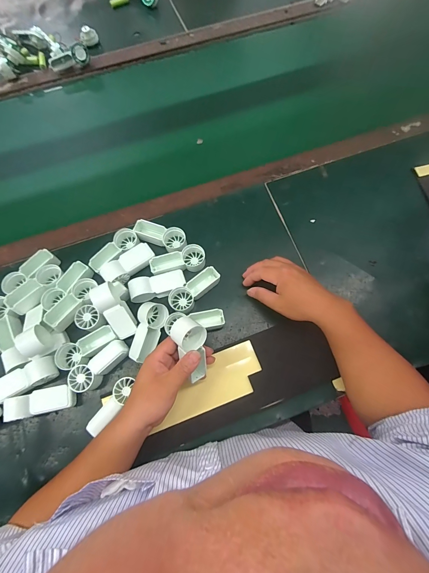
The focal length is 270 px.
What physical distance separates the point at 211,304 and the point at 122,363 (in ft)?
0.572

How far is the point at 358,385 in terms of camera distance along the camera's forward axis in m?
0.389

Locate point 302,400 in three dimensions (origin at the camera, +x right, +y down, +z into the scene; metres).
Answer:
(0.137, 0.176, 0.424)

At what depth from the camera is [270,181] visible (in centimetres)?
53.7

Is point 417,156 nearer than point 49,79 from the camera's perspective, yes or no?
Yes

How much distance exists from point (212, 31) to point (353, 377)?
2.820 ft

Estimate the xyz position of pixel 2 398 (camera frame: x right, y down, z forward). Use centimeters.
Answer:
(-31.8, 16.8, 40.9)

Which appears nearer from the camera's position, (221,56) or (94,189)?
(94,189)

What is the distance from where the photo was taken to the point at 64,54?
2.067 feet

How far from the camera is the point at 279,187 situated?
21.02 inches

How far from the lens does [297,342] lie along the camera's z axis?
44.7 cm

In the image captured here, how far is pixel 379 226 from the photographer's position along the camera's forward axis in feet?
1.647

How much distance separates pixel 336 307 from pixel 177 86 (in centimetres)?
64.9

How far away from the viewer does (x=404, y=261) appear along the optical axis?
1.565ft

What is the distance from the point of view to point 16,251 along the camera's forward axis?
1.653ft

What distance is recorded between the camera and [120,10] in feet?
2.455

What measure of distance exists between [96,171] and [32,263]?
26.1 cm

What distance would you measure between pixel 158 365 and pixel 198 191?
1.118 feet

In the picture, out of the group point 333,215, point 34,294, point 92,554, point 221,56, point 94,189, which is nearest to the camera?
point 92,554

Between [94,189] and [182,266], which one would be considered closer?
[182,266]

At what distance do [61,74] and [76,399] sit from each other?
738 mm

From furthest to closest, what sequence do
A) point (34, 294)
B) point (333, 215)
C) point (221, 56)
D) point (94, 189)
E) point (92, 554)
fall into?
point (221, 56), point (94, 189), point (333, 215), point (34, 294), point (92, 554)

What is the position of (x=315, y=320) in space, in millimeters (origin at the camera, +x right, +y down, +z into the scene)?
(147, 50, 397)
